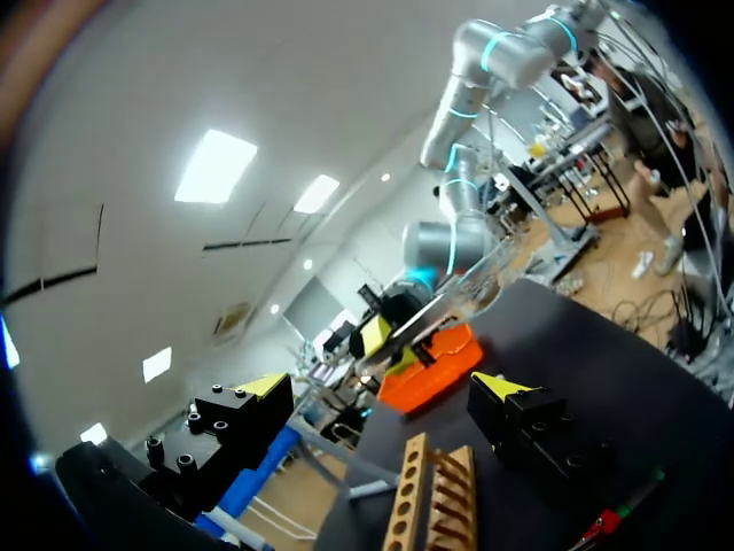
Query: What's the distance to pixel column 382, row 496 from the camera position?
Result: 35 cm
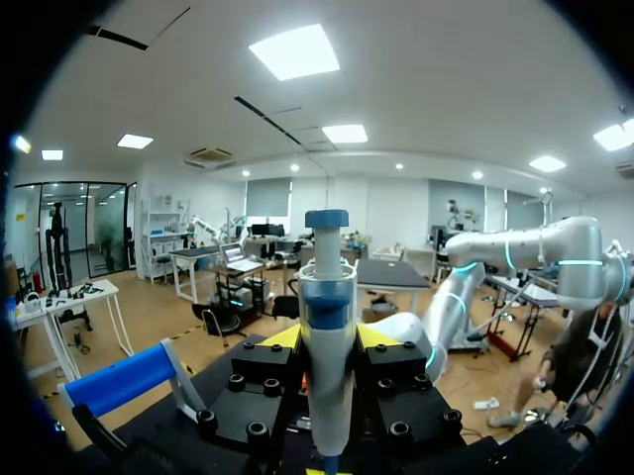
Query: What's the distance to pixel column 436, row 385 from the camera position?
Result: 129 cm
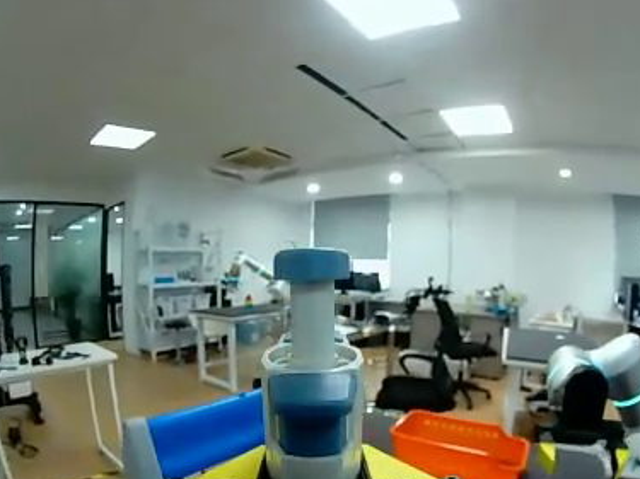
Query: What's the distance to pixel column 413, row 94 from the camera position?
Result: 279 cm
